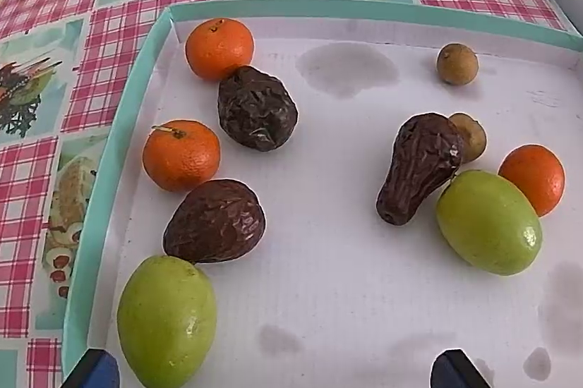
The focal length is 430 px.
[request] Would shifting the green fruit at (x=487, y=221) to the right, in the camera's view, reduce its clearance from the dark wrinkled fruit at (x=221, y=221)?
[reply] No.
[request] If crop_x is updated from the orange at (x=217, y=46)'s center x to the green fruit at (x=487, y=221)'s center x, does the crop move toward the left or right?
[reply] Right.
